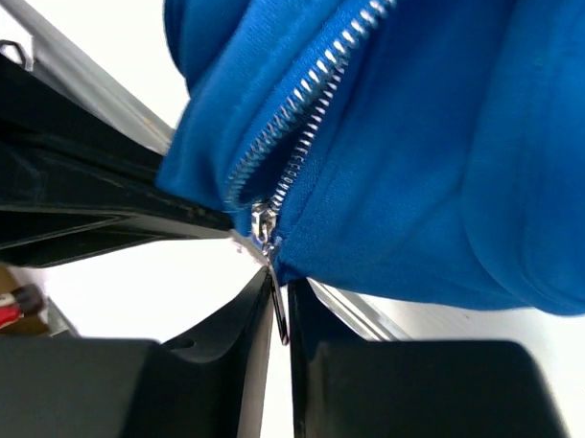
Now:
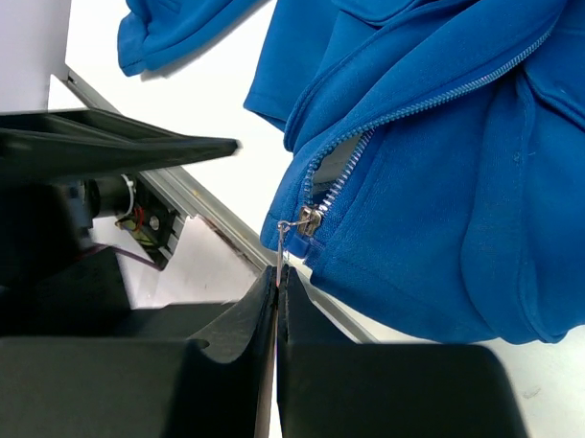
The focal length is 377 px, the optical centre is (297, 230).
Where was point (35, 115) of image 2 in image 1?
moved
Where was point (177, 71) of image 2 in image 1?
out of view
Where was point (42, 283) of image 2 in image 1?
moved
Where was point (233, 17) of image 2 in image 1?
out of view
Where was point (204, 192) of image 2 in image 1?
[151, 114]
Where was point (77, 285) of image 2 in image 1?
moved
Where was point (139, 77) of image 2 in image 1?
out of view
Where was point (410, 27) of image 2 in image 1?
out of view
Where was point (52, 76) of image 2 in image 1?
out of view
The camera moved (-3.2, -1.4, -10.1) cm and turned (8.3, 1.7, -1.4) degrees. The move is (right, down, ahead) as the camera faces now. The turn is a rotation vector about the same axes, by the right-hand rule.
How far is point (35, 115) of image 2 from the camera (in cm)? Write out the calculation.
In image 1: it moved, so can't triangulate
Depth ≈ 14.5 cm
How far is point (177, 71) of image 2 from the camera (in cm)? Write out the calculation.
In image 1: out of view, so can't triangulate
Depth ≈ 45.6 cm
